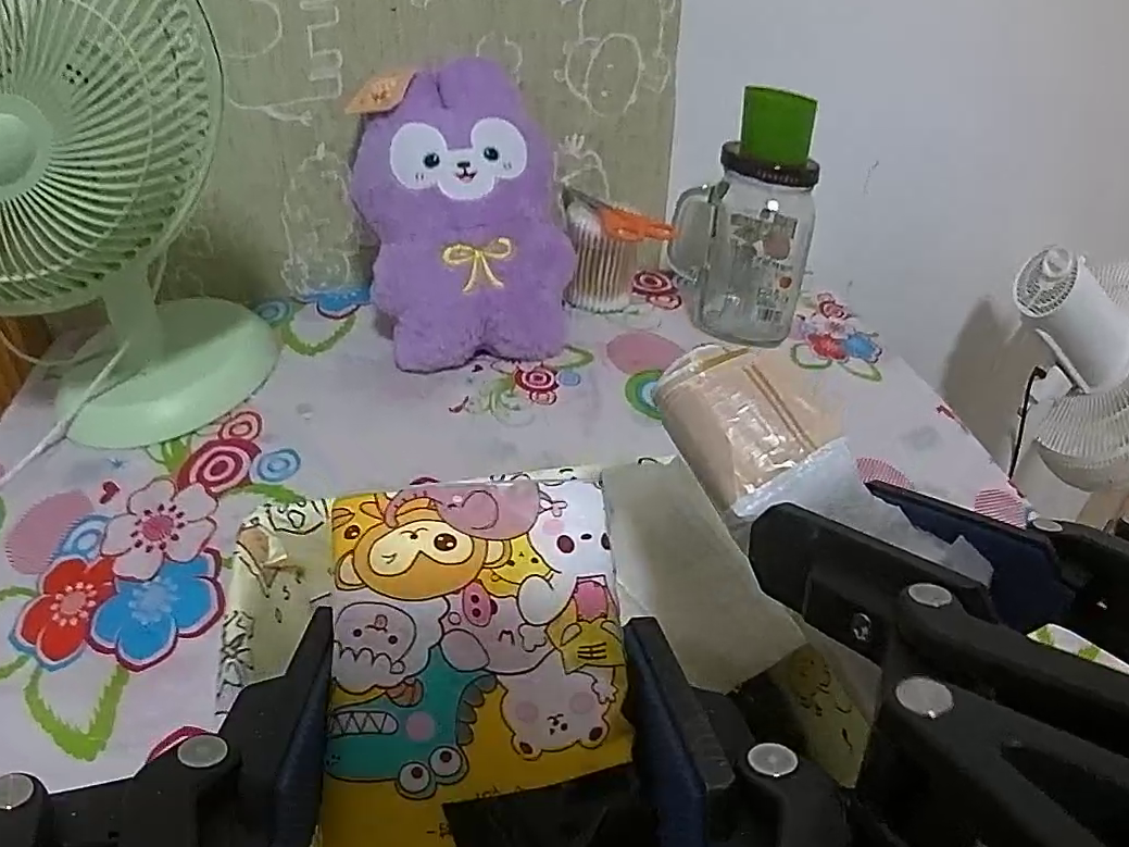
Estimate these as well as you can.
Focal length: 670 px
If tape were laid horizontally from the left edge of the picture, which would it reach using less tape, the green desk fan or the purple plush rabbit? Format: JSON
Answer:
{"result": "the green desk fan"}
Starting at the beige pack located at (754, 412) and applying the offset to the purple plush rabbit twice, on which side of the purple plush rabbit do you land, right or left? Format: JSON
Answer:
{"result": "left"}
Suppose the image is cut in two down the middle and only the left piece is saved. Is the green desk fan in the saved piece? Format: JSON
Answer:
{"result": "yes"}
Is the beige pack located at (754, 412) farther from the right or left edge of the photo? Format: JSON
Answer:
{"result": "left"}
